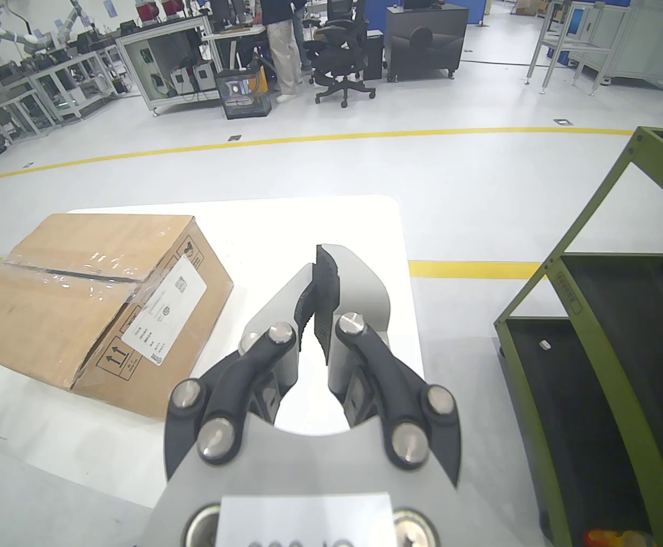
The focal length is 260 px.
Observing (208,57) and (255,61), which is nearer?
(255,61)

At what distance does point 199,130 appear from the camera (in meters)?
2.498

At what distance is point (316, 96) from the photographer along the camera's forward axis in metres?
2.518

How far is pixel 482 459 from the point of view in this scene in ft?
2.518

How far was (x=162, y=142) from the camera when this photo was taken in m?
2.396

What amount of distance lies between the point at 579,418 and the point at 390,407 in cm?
98.5

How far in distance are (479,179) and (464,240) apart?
0.563 meters

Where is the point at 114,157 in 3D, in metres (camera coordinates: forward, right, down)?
(2.314, -2.160, -1.145)

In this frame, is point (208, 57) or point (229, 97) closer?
point (229, 97)

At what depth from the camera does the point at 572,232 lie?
1.855 ft

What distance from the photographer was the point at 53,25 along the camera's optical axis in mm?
3147

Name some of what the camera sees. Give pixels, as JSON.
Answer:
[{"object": "rack", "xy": [602, 366]}]

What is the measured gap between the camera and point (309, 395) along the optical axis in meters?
0.346

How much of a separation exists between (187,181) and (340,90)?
6.455ft

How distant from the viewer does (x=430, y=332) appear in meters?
1.034

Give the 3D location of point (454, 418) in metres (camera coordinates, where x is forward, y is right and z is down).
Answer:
(0.067, 0.031, 0.037)

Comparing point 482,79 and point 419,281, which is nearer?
point 419,281

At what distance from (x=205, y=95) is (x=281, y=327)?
3.685m
